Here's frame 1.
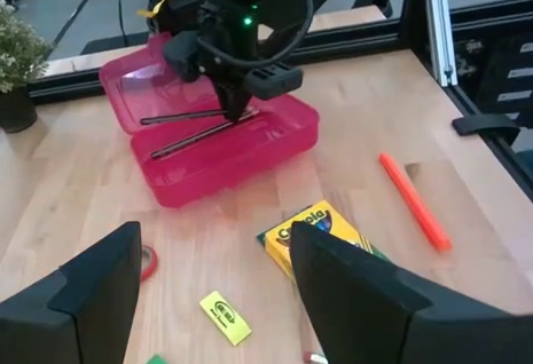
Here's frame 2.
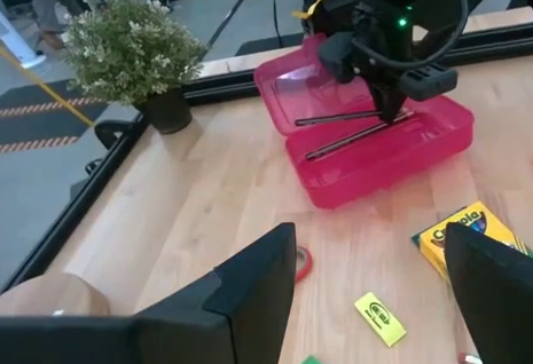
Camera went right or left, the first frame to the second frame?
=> left
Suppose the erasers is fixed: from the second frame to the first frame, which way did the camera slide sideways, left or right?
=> right
